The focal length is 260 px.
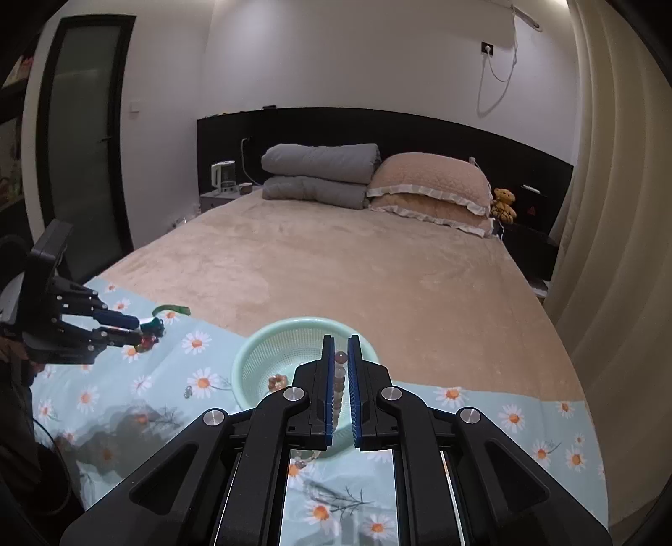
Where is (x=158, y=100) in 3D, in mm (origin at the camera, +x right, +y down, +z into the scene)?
(-1383, -1398, 1283)

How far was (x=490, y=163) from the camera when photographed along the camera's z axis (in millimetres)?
1312

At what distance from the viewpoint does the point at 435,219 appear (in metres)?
1.23

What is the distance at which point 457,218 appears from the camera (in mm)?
1186

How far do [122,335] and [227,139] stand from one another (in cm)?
210.6

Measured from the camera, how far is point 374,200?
1.33 metres

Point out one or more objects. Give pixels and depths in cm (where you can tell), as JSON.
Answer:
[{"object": "pale pink bead necklace", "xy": [339, 380]}, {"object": "basket", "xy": [269, 342], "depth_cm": 40.5}]

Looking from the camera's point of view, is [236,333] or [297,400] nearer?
[297,400]

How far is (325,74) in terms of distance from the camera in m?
1.39

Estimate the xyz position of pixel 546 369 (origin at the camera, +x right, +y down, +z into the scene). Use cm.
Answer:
(48.8, 20.9, 42.3)

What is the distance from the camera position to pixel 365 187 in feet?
4.29

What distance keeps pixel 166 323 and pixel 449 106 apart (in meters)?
1.81

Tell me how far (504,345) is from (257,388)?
529 mm

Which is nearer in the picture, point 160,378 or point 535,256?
point 160,378

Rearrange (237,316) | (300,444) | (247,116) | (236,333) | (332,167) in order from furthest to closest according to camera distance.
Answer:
(247,116) > (332,167) > (237,316) > (236,333) > (300,444)

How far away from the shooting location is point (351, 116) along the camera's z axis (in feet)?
4.77

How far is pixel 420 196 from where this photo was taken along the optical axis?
1.24 meters

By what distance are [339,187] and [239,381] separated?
1.18 m
